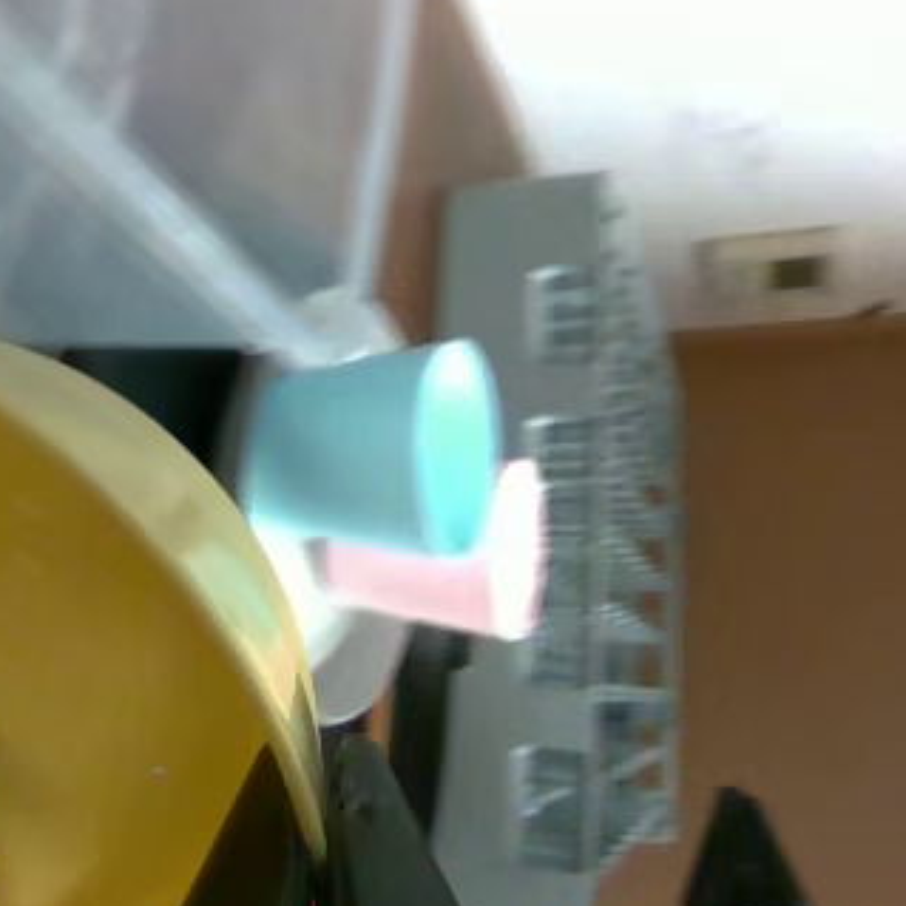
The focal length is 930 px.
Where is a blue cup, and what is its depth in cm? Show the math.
Location: (373, 441)
Opposite edges: (370, 359), (370, 543)
Size in the image = 543 - 359 = 184 px
Physical size ≈ 6.2 cm
Distance = focal length × physical size / size in the image = 930 × 6.2 / 184 = 31.3 cm
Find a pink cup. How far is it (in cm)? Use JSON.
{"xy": [470, 595], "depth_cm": 37.3}
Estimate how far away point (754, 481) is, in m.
1.00
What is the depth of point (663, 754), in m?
0.91
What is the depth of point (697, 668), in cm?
96.2
